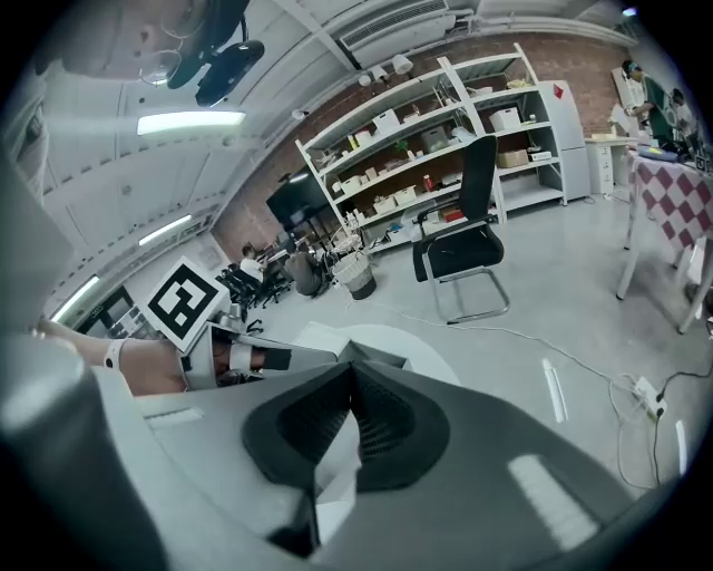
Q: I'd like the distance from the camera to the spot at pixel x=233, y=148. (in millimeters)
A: 2098 mm.
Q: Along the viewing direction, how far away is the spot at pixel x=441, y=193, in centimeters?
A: Somewhere near 174.9 cm.
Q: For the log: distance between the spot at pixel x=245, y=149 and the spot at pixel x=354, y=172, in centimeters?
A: 225.9 cm
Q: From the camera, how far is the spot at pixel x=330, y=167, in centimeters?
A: Depth: 197.3 cm.
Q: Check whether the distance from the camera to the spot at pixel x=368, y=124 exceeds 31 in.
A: Yes
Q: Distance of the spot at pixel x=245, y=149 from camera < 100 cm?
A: No
